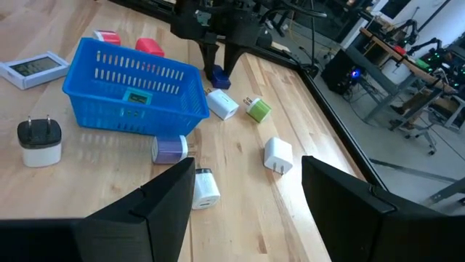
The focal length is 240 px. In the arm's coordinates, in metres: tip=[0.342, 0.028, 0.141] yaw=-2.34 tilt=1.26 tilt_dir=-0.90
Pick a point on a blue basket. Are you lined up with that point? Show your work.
Blue basket: pixel (131, 86)
Spot straight below the gripper: below the image
Offset right in the image ≈ -0.114 m
Offset up in the image ≈ 0.232 m
Image right, in the arm's axes = (cos(yaw), sin(yaw)) = (cos(-2.34), sin(-2.34)) = (-0.696, -0.718)
Image up, in the arm's axes = (-sin(yaw), cos(yaw)) = (0.718, -0.696)
Move = offset right × image right + offset up × image up = -0.114 × (-0.696, -0.718) + 0.232 × (0.718, -0.696) = (0.246, -0.080) m
New position = tip + move = (0.342, 0.028) + (0.246, -0.080) = (0.588, -0.052) m
Length of the move = √(0.246² + (-0.080)²) = 0.259 m
Lined up (within 0.02 m)? 0.259 ≥ 0.02, so no
